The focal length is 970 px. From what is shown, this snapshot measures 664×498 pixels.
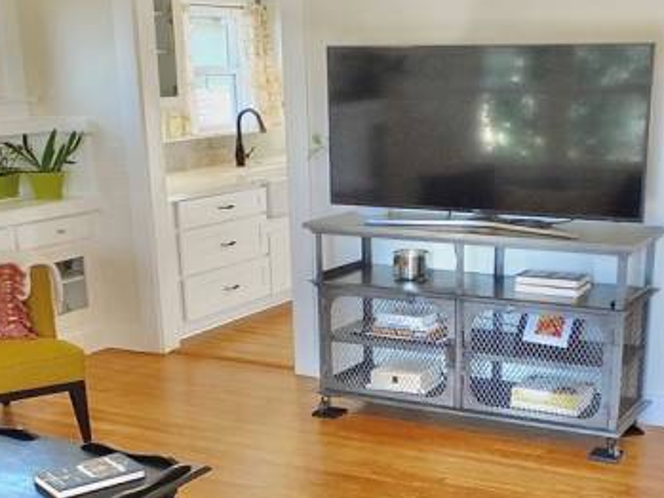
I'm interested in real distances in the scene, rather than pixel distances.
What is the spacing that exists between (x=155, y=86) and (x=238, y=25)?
1.79 m

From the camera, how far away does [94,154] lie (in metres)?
5.31

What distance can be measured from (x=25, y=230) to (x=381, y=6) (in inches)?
82.3

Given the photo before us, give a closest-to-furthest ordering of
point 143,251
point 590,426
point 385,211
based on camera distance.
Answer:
point 590,426 < point 385,211 < point 143,251

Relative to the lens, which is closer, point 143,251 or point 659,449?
point 659,449

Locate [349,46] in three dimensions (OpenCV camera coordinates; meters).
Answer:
(0.08, -0.86, 4.23)

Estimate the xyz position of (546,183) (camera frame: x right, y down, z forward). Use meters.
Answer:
(0.86, -0.26, 3.84)

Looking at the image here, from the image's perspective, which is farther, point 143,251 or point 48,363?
point 143,251

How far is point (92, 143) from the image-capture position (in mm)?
5301

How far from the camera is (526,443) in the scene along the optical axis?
3.88 metres

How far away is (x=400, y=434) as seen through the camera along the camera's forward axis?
4038 mm

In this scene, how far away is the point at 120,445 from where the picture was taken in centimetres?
405

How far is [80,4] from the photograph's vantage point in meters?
5.14

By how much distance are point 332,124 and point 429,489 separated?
1.67 metres

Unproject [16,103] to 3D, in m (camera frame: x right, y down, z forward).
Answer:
(-1.64, -0.75, 5.30)

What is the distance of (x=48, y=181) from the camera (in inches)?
205

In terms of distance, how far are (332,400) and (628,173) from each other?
170 cm

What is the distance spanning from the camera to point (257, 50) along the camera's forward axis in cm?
691

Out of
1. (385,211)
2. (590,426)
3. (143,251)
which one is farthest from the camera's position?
(143,251)

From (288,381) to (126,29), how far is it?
6.36 ft

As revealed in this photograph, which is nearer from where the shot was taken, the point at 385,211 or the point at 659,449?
the point at 659,449

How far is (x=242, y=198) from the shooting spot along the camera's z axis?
232 inches

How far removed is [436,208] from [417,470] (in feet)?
3.68
